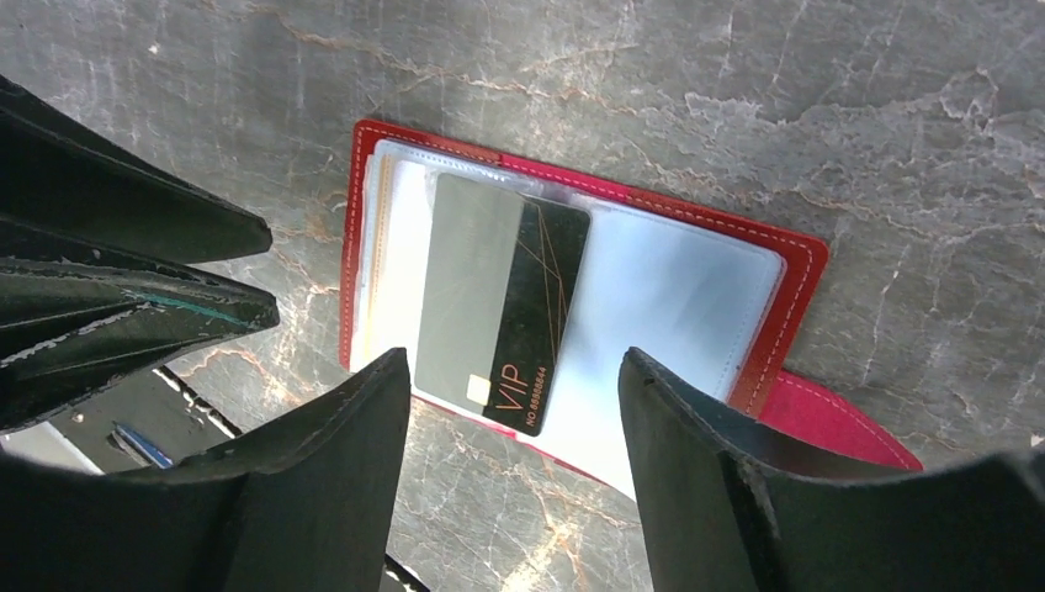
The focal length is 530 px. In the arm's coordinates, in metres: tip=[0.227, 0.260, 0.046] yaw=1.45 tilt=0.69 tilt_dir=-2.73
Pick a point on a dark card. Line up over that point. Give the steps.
Dark card: pixel (505, 246)
Going straight down, the gripper lands at: (552, 321)
Gap right in the image ~ -0.017 m
Gap up in the image ~ 0.024 m
Image right, in the arm's axes = (cos(yaw), sin(yaw)) = (cos(1.45), sin(1.45)) = (0.121, 0.993)
Image up, in the arm's axes = (-sin(yaw), cos(yaw)) = (-0.993, 0.121)
Move = gap right * image right + gap up * image up = -0.017 * (0.121, 0.993) + 0.024 * (-0.993, 0.121) = (-0.026, -0.014) m
Target = tip + move = (0.227, 0.260) + (-0.026, -0.014) = (0.201, 0.246) m
Length of the move = sqrt((-0.026)**2 + (-0.014)**2) = 0.030 m
Already lined up (within 0.02 m)? 0.030 >= 0.02, so no
